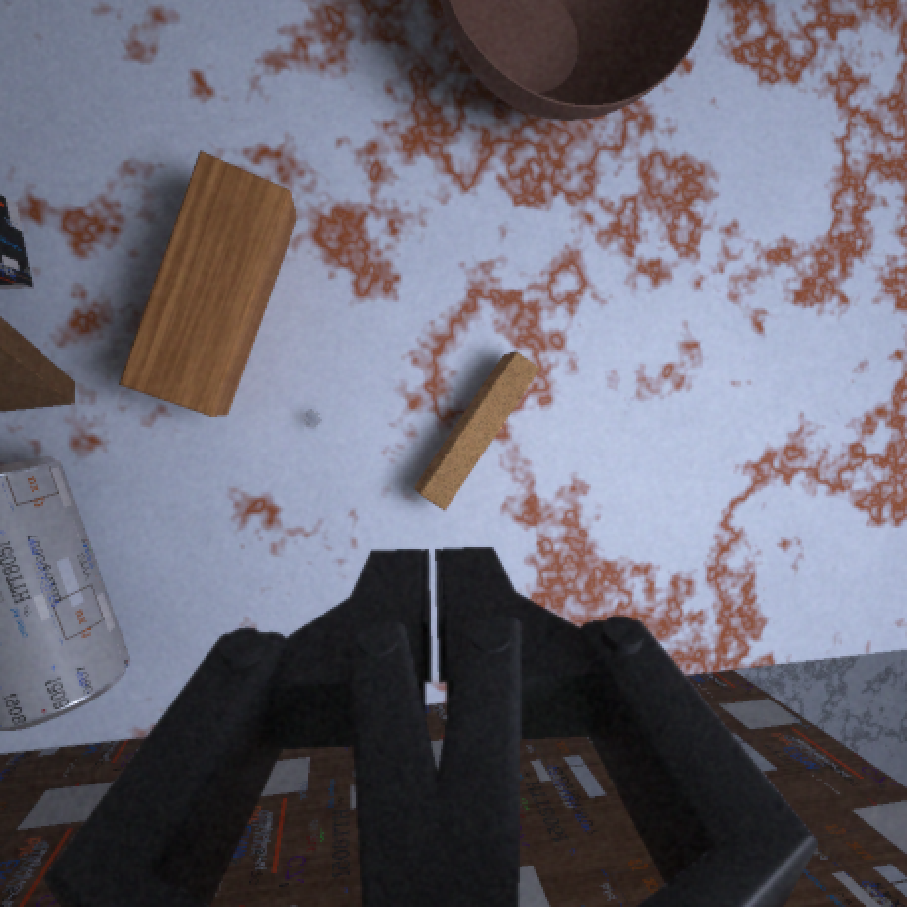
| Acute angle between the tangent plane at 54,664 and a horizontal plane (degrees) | 31 deg |
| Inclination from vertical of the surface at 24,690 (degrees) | 84 deg |
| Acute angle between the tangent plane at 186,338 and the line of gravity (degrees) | 90 deg |
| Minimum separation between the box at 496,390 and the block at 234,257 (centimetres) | 12 centimeters |
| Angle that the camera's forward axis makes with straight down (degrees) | 12 deg |
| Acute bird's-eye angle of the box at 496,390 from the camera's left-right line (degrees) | 55 deg |
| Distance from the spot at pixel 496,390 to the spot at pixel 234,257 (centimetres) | 15 centimeters |
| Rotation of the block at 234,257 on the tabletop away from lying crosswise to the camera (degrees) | 69 deg |
